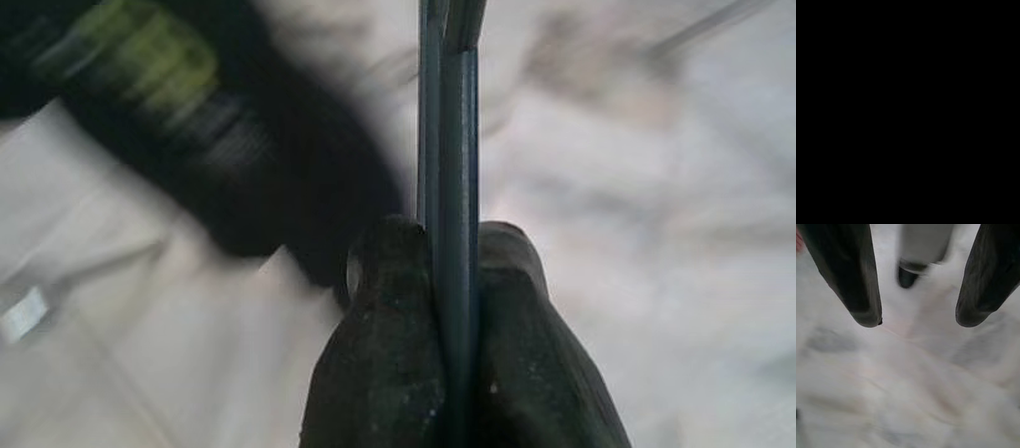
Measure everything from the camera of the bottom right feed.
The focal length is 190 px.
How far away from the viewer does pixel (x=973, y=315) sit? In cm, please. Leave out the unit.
8.6
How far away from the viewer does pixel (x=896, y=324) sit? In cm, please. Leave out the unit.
61.0
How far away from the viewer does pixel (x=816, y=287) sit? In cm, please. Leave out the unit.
57.6
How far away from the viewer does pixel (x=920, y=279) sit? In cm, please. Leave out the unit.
60.2
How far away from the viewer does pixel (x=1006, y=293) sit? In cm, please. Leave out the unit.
6.9
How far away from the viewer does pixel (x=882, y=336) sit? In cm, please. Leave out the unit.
60.9
